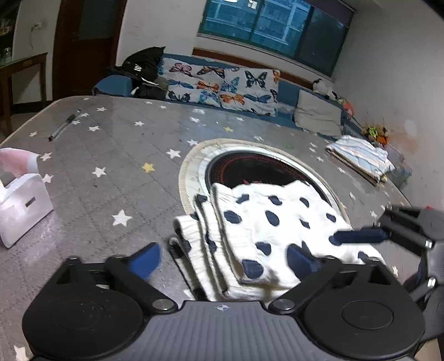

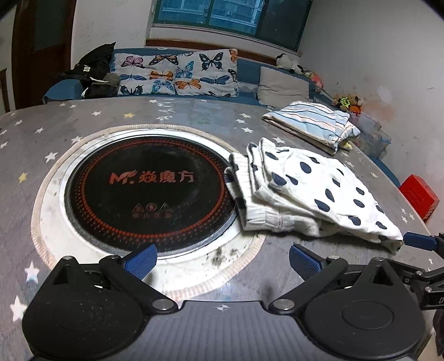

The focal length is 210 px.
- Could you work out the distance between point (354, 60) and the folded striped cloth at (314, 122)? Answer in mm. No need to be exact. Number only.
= 2150
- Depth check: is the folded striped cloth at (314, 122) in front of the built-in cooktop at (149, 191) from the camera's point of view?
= no
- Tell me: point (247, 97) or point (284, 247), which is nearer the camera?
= point (284, 247)
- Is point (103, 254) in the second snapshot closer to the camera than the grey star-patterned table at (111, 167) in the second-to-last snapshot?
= yes
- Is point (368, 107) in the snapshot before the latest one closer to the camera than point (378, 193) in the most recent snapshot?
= no
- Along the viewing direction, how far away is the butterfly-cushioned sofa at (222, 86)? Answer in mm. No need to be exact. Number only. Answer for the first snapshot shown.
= 1721
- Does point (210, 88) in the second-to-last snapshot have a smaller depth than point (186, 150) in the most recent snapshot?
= no
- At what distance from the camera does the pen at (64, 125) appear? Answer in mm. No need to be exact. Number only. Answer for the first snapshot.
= 329
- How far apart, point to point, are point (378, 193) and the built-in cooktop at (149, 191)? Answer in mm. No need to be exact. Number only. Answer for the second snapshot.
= 463
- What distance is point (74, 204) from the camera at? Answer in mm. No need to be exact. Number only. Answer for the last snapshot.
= 201
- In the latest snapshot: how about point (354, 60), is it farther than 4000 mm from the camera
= no
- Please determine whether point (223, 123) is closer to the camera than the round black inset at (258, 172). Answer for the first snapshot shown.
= no
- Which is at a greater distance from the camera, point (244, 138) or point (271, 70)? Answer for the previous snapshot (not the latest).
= point (271, 70)
